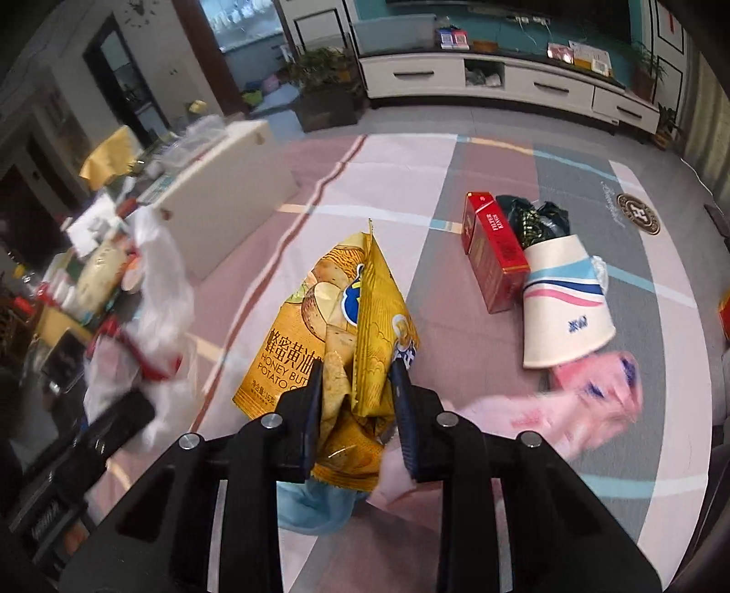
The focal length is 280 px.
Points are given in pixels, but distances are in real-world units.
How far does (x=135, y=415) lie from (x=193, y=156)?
29.0cm

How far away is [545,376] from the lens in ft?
0.582

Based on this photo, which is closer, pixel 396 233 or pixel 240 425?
pixel 240 425

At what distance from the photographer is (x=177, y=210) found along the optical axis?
249 millimetres

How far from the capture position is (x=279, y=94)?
2.410 m

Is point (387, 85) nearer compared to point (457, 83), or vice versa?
point (457, 83)

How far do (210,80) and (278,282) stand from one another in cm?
272.7

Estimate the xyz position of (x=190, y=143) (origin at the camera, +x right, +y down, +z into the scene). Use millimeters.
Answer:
(-198, -178, 245)

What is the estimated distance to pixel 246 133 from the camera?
0.267 meters

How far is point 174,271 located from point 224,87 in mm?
2892

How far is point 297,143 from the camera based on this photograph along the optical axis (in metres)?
0.470

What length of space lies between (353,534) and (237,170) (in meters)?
0.372

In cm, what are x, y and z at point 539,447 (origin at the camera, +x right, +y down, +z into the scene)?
(5.1, 4.3, 6.0)

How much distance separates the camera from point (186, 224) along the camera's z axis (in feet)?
0.870

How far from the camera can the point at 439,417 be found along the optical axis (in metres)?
0.078

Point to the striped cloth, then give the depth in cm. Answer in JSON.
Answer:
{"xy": [479, 183], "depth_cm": 30.7}

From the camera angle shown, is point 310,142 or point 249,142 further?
point 310,142

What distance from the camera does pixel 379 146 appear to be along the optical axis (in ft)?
1.303
